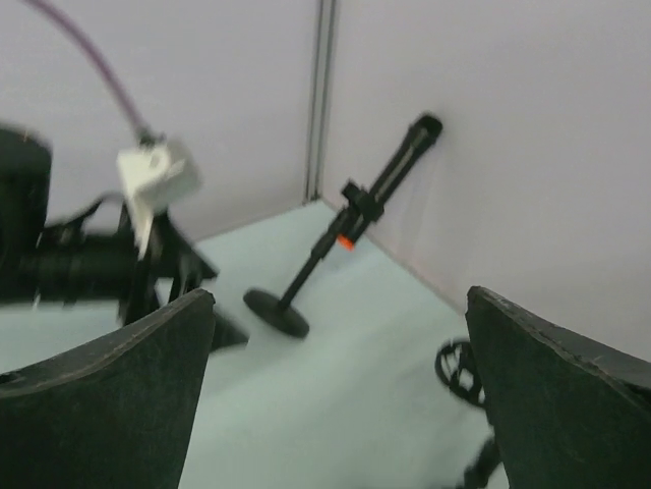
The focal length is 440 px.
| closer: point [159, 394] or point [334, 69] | point [159, 394] |
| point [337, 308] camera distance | 72.5 centimetres |
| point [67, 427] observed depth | 7.0 centimetres |
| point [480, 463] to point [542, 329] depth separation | 28.4 centimetres |
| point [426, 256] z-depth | 79.1 centimetres |
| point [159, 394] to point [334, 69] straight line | 81.6 centimetres |
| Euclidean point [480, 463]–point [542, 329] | 34.5 centimetres |
